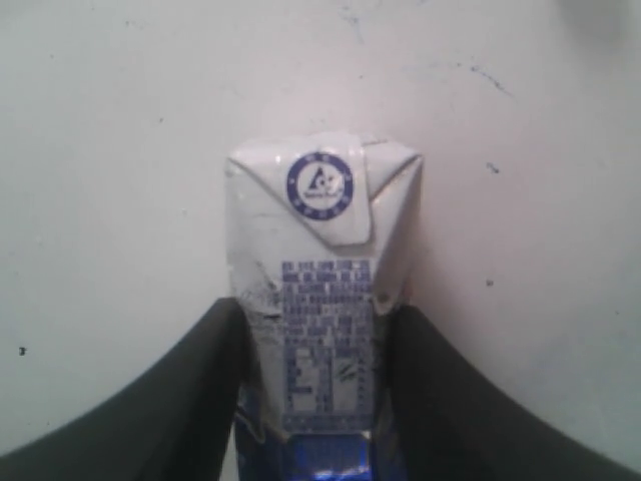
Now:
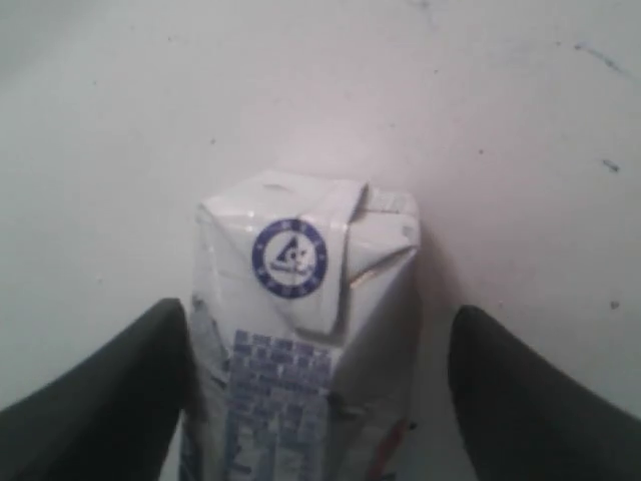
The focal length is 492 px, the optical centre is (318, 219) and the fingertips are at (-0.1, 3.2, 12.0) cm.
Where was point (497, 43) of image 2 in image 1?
[412, 59]
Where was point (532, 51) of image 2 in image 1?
[438, 69]
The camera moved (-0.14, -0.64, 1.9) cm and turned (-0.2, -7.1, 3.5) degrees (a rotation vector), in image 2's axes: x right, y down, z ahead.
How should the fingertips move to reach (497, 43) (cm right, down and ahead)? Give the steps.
Same point in image 1: (412, 59)
Lens distortion: small
Without the rotation = (412, 59) rotated by (0.2, 7.1, -3.5) degrees = (467, 45)
Shift in x = 467 - 497 = -30 px
Pixels from centre = 467 - 318 = 149 px
Depth = (focal length · move right - pixels from centre · move ahead) / shift = (492 · (-0.14) - 149 · 1.9) / (-30) = (-68.88 - 283.1) / (-30) = -351.98 / (-30) = 11.7 cm
Right of the camera = (x - centre x) · depth / focal length = (497 - 318) · 11.7 / 492 = 4.3 cm
Down from the camera = (y - centre y) · depth / focal length = (43 - 219) · 11.7 / 492 = -4.2 cm
Offset = (right, down, depth) - fingertips = (4.3, -4.2, 11.7) - (-0.1, 3.2, 12.0) = (4.4, -7.4, -0.3) cm
Between the fingers? no
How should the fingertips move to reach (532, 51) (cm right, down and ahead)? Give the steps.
Same point in image 1: (438, 69)
Lens distortion: small
Without the rotation = (438, 69) rotated by (0.2, 7.1, -3.5) degrees = (495, 52)
Shift in x = 495 - 532 = -37 px
Pixels from centre = 495 - 318 = 177 px
Depth = (focal length · move right - pixels from centre · move ahead) / shift = (492 · (-0.14) - 177 · 1.9) / (-37) = (-68.88 - 336.3) / (-37) = -405.18 / (-37) = 11.0 cm
Right of the camera = (x - centre x) · depth / focal length = (532 - 318) · 11.0 / 492 = 4.8 cm
Down from the camera = (y - centre y) · depth / focal length = (51 - 219) · 11.0 / 492 = -3.8 cm
Offset = (right, down, depth) - fingertips = (4.8, -3.8, 11.0) - (-0.1, 3.2, 12.0) = (4.9, -7.0, -1.0) cm
Between the fingers? no
